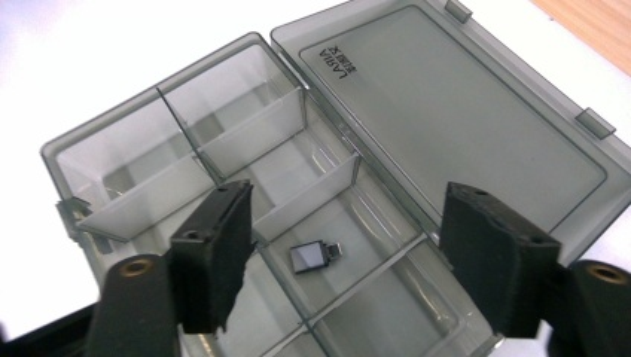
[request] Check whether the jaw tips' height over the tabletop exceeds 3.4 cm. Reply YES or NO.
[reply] YES.
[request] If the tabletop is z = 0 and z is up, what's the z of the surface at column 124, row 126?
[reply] 2.8 cm.
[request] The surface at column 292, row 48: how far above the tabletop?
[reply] 2.5 cm.
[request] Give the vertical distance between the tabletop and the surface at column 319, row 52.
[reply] 1.8 cm.
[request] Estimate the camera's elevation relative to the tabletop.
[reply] 18.1 cm.
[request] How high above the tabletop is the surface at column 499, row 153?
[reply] 0.0 cm.
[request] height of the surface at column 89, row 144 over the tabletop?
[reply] 3.1 cm.
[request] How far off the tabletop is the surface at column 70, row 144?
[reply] 3.8 cm.
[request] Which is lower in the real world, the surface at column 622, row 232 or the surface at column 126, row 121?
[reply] The surface at column 622, row 232.
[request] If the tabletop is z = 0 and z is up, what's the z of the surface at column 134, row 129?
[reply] 2.3 cm.
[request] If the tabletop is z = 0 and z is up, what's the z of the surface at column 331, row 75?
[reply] 1.5 cm.
